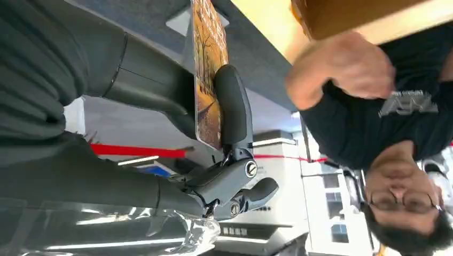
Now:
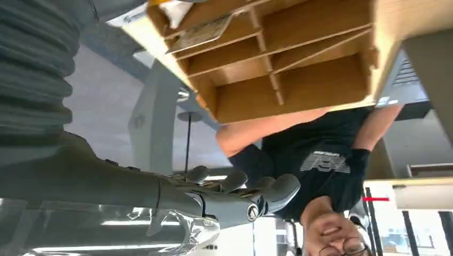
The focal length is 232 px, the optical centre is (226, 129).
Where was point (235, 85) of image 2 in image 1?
out of view
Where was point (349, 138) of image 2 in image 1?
[436, 68]
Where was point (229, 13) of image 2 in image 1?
out of view
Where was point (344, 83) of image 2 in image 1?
out of view
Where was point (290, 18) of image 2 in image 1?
out of view
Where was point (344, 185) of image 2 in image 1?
[431, 127]
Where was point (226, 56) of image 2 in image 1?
out of view
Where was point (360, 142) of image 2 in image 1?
[452, 74]
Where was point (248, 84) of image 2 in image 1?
out of view
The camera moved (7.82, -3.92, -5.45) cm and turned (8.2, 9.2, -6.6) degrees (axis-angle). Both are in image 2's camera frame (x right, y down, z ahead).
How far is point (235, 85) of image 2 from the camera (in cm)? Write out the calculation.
In image 1: out of view, so can't triangulate
Estimated depth ≈ 33.8 cm
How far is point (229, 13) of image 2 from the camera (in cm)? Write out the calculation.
In image 1: out of view, so can't triangulate
Estimated depth ≈ 21.7 cm
